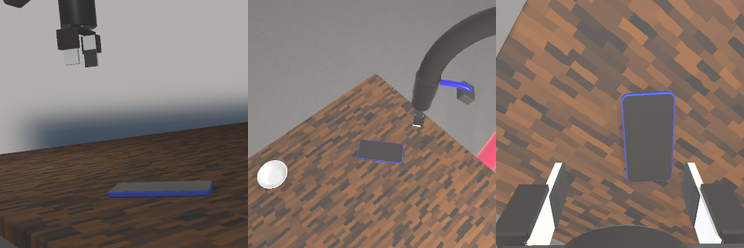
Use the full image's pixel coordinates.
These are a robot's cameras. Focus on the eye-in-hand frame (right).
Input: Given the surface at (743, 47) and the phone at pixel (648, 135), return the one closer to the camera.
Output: surface at (743, 47)
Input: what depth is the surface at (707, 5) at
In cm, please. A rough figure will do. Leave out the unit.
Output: 28
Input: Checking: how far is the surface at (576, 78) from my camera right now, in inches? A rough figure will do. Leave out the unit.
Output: 13
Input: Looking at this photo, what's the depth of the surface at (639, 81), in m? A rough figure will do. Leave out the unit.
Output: 0.32
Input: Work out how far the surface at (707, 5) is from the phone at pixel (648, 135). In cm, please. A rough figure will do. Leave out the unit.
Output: 19
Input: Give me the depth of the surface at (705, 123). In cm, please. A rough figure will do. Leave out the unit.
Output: 35
